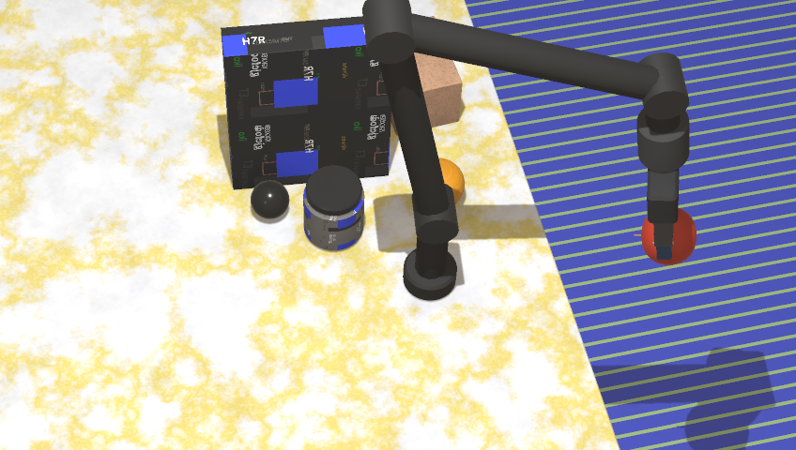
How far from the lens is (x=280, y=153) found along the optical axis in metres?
2.644

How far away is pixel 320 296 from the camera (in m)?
2.601

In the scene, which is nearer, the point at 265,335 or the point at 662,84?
the point at 662,84

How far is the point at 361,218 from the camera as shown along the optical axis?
2623 mm

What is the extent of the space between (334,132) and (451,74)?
21.8cm

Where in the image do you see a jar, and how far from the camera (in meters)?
[333,208], 2.565 meters

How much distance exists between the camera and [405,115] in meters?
2.268

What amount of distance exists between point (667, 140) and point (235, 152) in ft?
2.109

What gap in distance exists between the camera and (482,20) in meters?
3.879

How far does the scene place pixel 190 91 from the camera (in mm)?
2806

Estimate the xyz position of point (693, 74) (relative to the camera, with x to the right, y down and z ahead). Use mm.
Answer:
(617, -315, 3813)

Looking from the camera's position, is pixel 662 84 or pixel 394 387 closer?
pixel 662 84

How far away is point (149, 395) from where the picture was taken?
2501mm

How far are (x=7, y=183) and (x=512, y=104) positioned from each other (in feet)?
4.413

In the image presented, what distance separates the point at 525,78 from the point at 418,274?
1.284 m

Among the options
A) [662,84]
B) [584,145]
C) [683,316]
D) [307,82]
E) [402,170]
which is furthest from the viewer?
[584,145]

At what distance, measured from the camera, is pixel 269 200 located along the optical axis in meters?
2.632

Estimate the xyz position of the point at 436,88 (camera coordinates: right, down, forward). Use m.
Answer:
(0.058, -0.203, 2.705)
